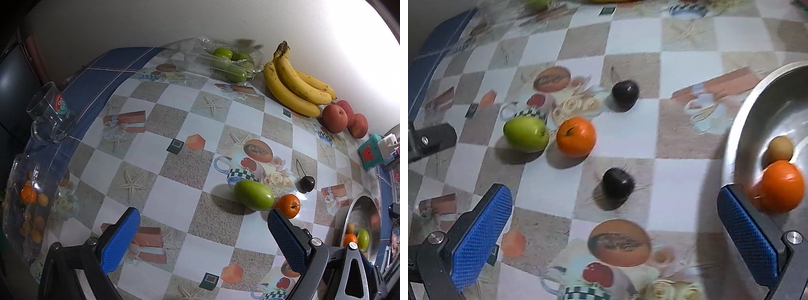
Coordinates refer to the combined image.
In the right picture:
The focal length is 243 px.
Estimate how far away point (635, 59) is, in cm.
26.9
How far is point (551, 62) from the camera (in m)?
0.307
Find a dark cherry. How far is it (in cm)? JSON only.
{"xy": [619, 183], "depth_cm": 18.5}
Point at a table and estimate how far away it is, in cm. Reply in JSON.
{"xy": [694, 50], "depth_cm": 25.3}
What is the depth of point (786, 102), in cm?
18.3
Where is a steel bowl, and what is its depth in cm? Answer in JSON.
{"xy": [772, 90], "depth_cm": 17.6}
